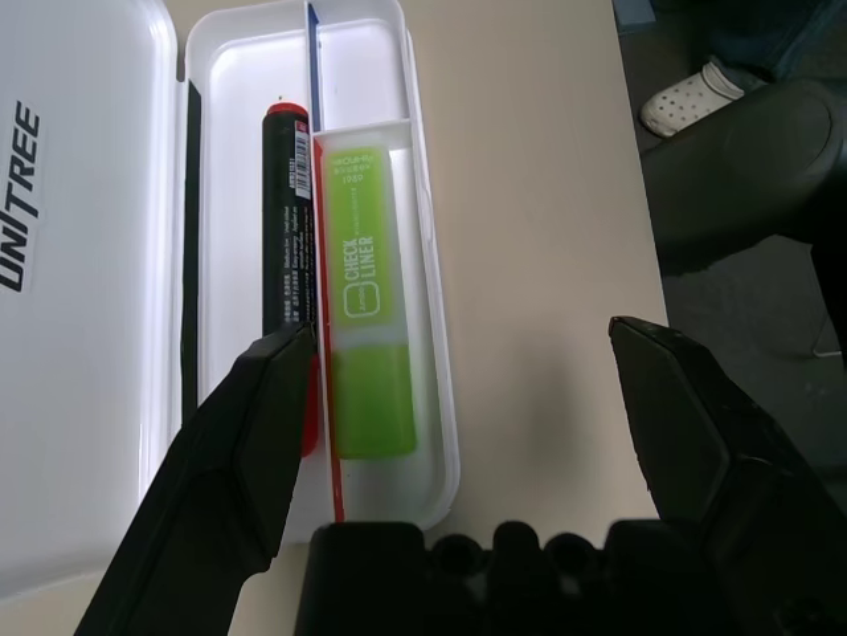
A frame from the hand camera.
Query: Jaw opening for the light green highlighter located at (369,310)?
Result: ~0.023 m.
Query: longest dimension the light green highlighter located at (369,310)
Result: ~0.104 m.
Query: distance camera the red marker located at (290,252)
Result: ~0.171 m.
Query: Estimate the distance that separates the light green highlighter located at (369,310) and the red marker located at (290,252).
Result: ~0.033 m.
